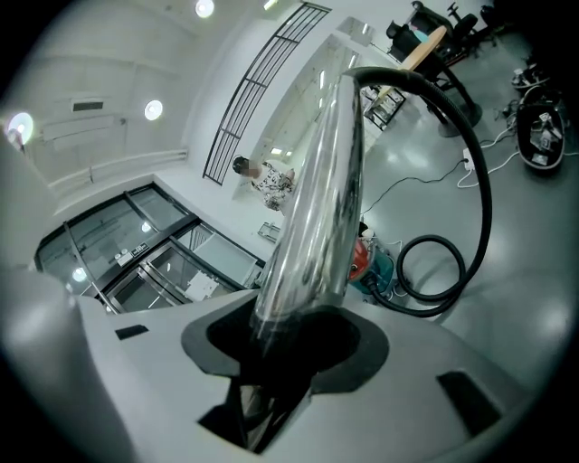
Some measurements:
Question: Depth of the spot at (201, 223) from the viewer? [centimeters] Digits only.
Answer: 324.1

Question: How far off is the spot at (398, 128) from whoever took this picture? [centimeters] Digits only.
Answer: 178.0

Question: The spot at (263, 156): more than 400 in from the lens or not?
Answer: No.

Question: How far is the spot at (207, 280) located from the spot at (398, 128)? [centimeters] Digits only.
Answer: 459.9

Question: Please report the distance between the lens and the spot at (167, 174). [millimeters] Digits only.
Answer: 3117

